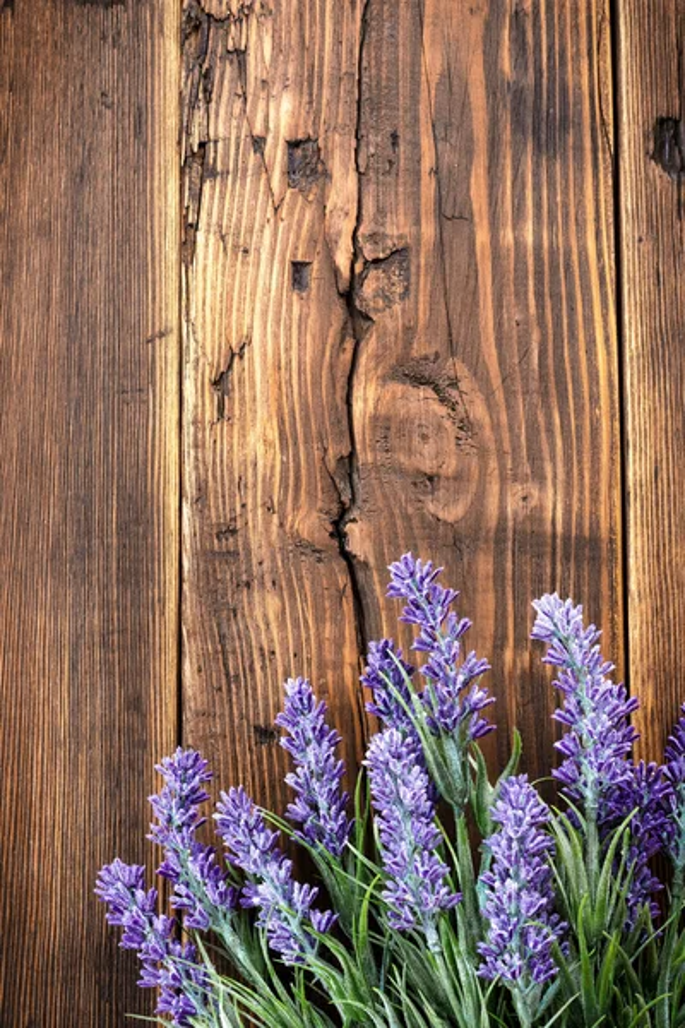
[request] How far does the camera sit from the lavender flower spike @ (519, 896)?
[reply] It's 53.6 centimetres away.
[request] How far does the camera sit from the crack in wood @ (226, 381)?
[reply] It's 68.6 centimetres away.
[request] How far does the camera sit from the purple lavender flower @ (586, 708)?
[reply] It's 57.9 centimetres away.
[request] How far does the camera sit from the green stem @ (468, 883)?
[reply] It's 58.4 centimetres away.
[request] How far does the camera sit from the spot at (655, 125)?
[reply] It's 70.5 centimetres away.
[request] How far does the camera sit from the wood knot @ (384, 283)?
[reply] It's 68.7 centimetres away.
